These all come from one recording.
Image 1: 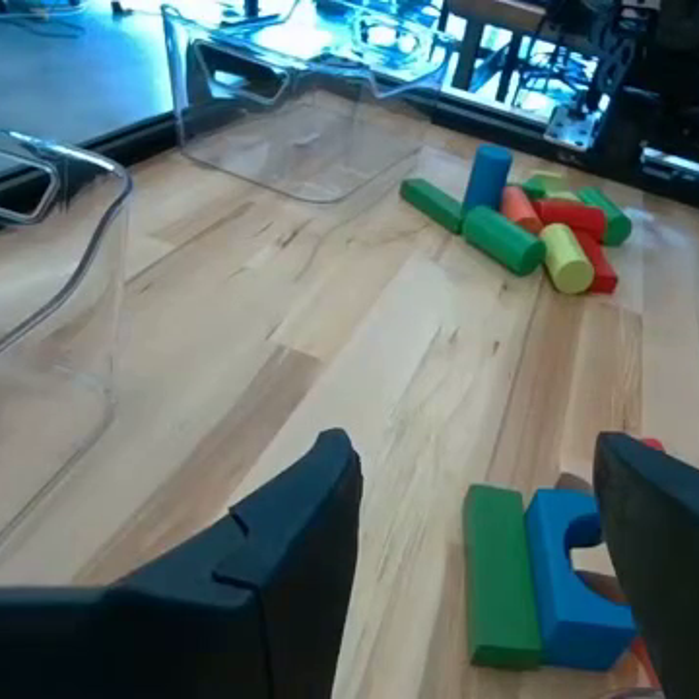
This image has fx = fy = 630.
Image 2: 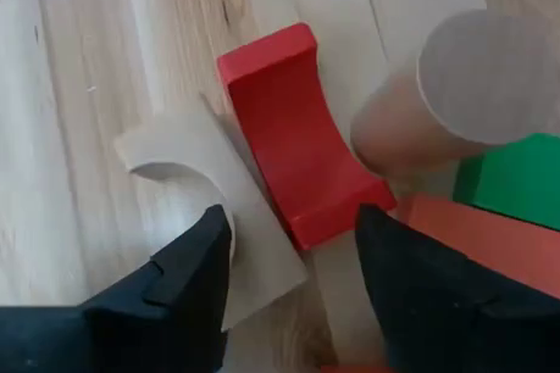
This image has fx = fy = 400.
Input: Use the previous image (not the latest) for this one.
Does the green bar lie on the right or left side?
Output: right
